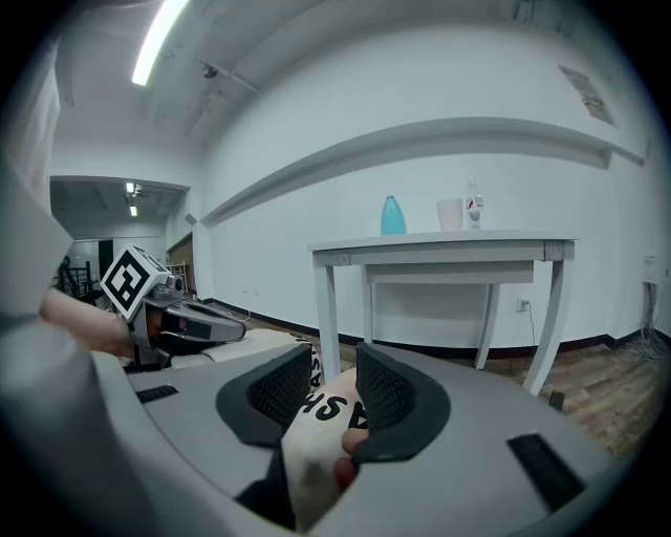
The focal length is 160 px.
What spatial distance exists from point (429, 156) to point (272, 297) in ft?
6.068

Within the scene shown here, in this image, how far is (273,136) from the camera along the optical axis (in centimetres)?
125.9

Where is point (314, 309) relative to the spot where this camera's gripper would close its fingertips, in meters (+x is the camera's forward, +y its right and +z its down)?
(1.262, -0.157, 0.343)

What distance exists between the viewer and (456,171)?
0.736 meters

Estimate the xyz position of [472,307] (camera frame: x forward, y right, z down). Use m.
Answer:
(0.765, 0.854, 0.260)

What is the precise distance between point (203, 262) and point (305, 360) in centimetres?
335.3

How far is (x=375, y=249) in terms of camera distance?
43.4 centimetres

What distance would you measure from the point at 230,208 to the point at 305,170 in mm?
1421

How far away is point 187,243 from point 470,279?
203.21 inches

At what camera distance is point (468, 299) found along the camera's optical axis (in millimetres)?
777

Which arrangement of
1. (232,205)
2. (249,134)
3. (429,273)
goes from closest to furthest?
(429,273) < (249,134) < (232,205)

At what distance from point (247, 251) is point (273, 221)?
0.571m

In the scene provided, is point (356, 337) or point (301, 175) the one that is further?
point (301, 175)

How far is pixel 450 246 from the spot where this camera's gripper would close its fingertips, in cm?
39.5

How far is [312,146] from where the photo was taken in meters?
1.044

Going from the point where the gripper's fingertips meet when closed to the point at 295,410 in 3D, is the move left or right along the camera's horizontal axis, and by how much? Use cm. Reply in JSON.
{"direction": "left", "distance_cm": 1.8}

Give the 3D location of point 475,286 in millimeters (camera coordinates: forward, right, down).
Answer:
(749, 850, 128)

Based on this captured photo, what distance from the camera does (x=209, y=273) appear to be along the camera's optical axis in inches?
99.38

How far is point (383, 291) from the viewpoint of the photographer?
105.1 cm

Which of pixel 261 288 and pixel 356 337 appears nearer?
pixel 356 337

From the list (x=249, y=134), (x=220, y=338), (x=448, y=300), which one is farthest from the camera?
(x=249, y=134)

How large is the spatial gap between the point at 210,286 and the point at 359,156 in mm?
3151

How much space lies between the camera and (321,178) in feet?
3.975

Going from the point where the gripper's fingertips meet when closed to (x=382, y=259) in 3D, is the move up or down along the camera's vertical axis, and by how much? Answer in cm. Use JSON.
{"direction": "up", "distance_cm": 6.9}

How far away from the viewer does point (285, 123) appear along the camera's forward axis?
116.9 cm

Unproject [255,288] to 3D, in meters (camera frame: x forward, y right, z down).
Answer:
(1.792, -0.933, 0.286)

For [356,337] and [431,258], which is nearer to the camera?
[431,258]
